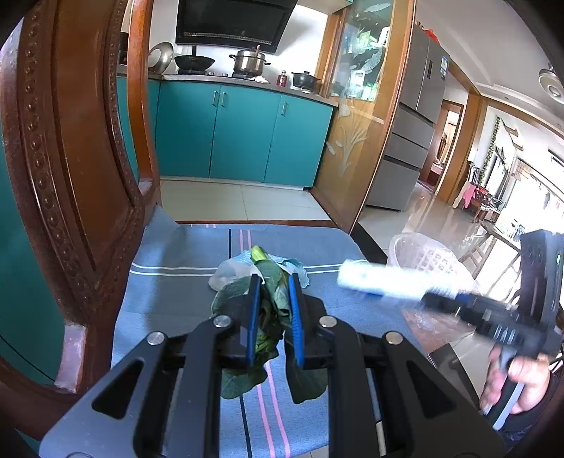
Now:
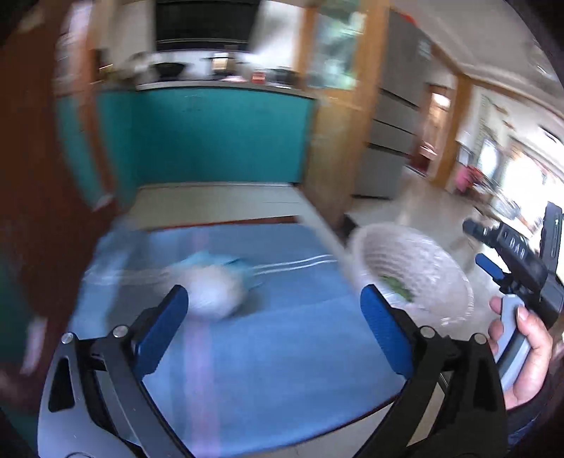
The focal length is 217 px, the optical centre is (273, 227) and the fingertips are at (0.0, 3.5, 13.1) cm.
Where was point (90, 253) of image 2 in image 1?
[139, 240]
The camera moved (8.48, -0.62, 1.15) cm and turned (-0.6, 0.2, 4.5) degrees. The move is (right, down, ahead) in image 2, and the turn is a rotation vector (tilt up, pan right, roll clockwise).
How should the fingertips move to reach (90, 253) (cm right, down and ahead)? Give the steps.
In image 1: (139, 240)
Lens distortion: too large to triangulate
Depth by eye ≈ 21.7 cm
Right of the camera ≈ -25.1 cm
Down from the camera ≈ 3.6 cm
Offset = (right, down, depth) - fingertips = (-25.1, 3.6, 21.7) - (0.0, 3.5, 13.1) = (-25.1, 0.1, 8.6) cm
Between the fingers? no
